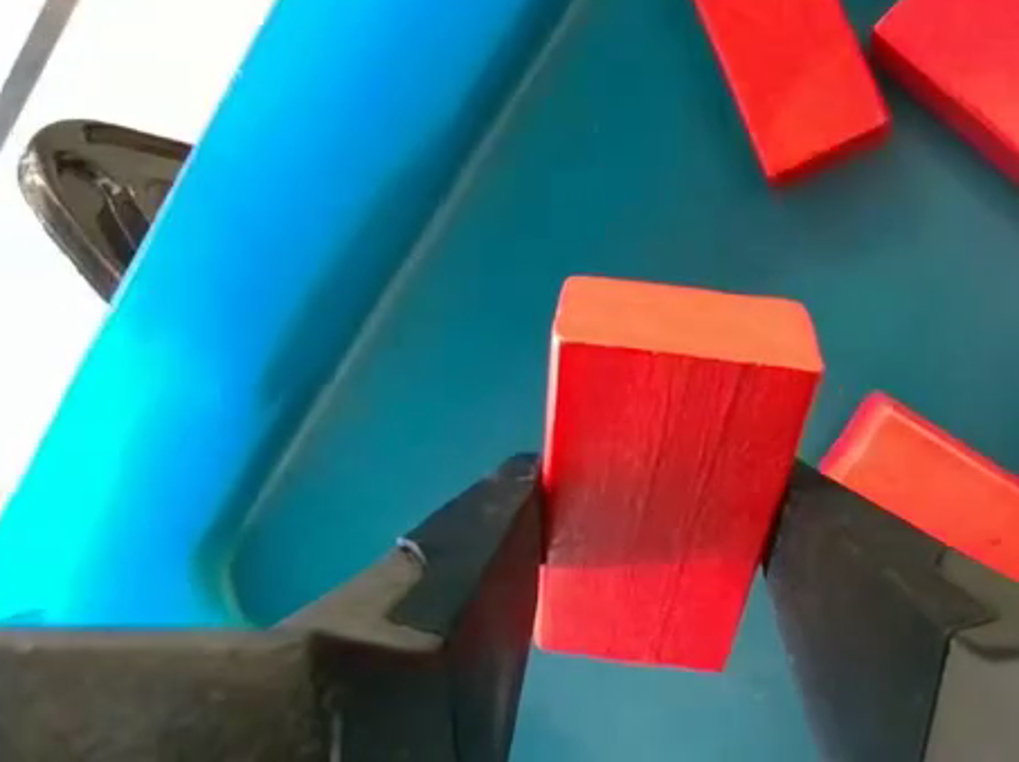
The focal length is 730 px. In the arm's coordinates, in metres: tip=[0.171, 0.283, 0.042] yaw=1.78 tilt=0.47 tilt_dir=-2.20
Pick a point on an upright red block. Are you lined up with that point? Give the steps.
Upright red block: at (666, 493)
Going straight down, the gripper lands at: (660, 491)
Gap right in the picture ≈ 0.005 m
Gap up in the picture ≈ 0.002 m
Picture right, in the arm's axes = (cos(yaw), sin(yaw)) = (cos(1.78), sin(1.78)) = (-0.208, 0.978)
Picture up, in the arm's axes = (-sin(yaw), cos(yaw)) = (-0.978, -0.208)
Move = gap right × picture right + gap up × picture up = 0.005 × (-0.208, 0.978) + 0.002 × (-0.978, -0.208) = (-0.003, 0.004) m
Goal = tip + move = (0.171, 0.283) + (-0.003, 0.004) = (0.168, 0.287) m
Length of the move = √((-0.003)² + 0.004²) = 0.005 m
Lined up (within 0.02 m)? 0.005 < 0.02, so yes
